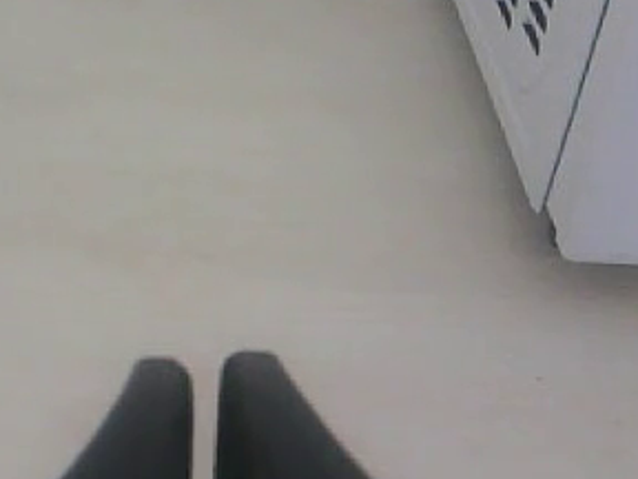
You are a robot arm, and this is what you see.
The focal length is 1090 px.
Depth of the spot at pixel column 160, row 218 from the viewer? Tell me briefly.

42.0 centimetres or so.

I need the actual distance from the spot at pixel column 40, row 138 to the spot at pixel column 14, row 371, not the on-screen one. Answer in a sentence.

They're about 13.3 centimetres apart.

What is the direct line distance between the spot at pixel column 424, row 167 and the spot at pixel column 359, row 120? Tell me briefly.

About 4.1 centimetres, straight-line.

